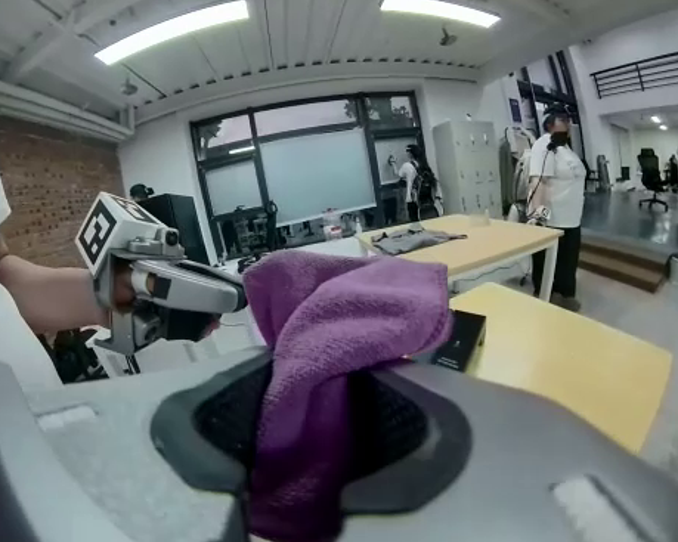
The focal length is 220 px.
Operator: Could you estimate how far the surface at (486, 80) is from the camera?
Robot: 2.52 m
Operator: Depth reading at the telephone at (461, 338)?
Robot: 0.41 m
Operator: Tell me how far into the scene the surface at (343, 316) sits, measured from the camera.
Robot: 0.09 m
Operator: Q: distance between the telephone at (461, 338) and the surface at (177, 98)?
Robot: 3.54 m
